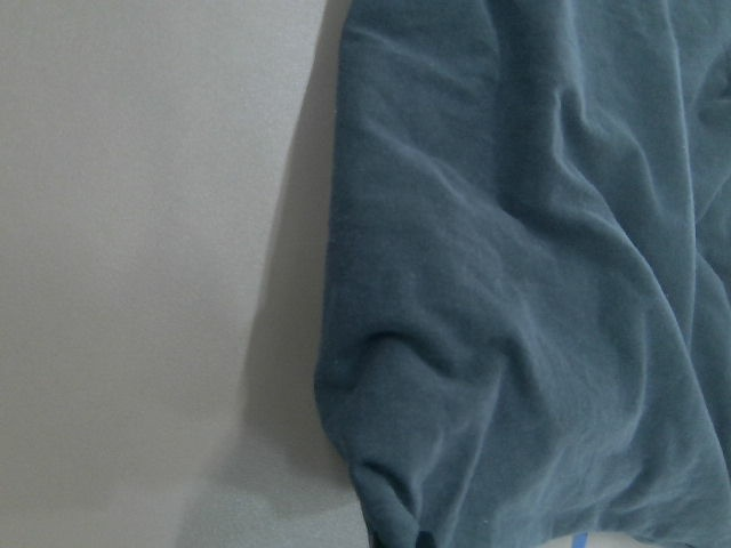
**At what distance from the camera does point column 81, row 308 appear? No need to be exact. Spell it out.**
fourteen centimetres

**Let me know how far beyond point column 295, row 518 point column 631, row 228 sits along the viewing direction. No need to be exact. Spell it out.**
five centimetres

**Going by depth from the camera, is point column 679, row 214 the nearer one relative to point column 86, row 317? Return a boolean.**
false

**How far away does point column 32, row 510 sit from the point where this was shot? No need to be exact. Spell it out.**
fourteen centimetres

